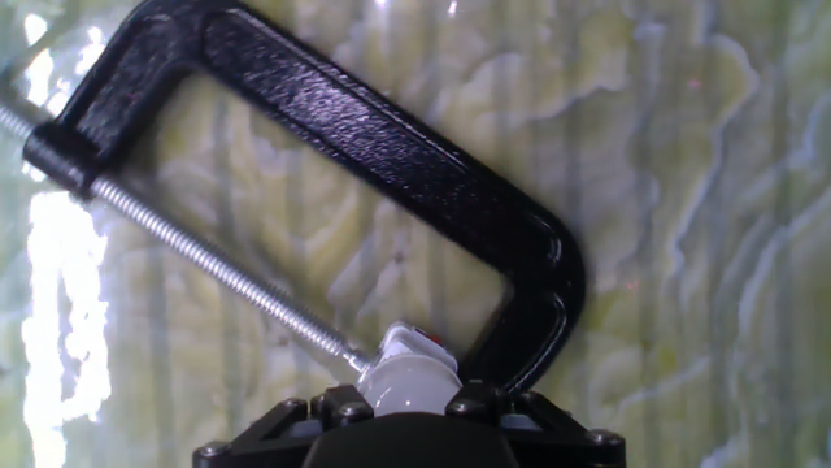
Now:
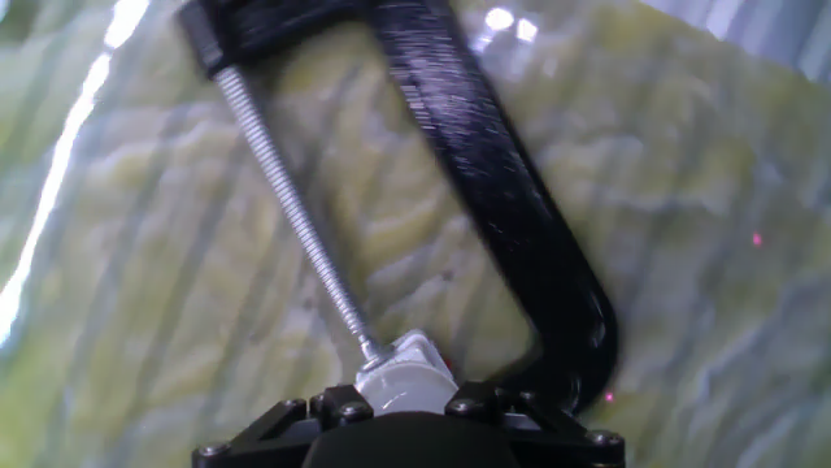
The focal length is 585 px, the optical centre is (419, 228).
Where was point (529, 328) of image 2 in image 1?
[495, 273]
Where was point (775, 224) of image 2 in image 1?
[679, 74]
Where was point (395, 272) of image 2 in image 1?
[348, 278]
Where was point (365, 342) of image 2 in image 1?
[351, 358]
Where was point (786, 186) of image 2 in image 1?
[674, 34]
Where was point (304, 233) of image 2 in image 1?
[240, 287]
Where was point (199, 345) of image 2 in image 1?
[201, 423]
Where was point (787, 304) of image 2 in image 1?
[722, 144]
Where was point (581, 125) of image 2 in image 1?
[457, 64]
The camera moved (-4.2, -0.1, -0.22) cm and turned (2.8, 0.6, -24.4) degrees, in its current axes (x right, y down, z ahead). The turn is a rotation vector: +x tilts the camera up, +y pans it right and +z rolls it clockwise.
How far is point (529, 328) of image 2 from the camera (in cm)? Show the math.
Match in image 1: (495, 273)
Lens distortion: small
With the camera's turn undone = (495, 273) rotated by (-2.8, -0.6, 24.4) degrees = (458, 327)
Parallax in x = 458 - 529 = -71 px
Pixels from centre = 458 - 419 = 39 px
Depth = (focal length · move right - pixels from centre · move ahead) / parallax = (585 · (-4.2) - 39 · (-0.22)) / (-71) = (-2457 - (-8.58)) / (-71) = -2448.42 / (-71) = 34.5 cm
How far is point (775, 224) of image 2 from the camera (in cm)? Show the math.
Match in image 1: (679, 74)
Lens distortion: small
With the camera's turn undone = (679, 74) rotated by (-2.8, -0.6, 24.4) degrees = (704, 222)
Parallax in x = 704 - 775 = -71 px
Pixels from centre = 704 - 419 = 285 px
Depth = (focal length · move right - pixels from centre · move ahead) / parallax = (585 · (-4.2) - 285 · (-0.22)) / (-71) = (-2457 - (-62.7)) / (-71) = -2394.3 / (-71) = 33.7 cm
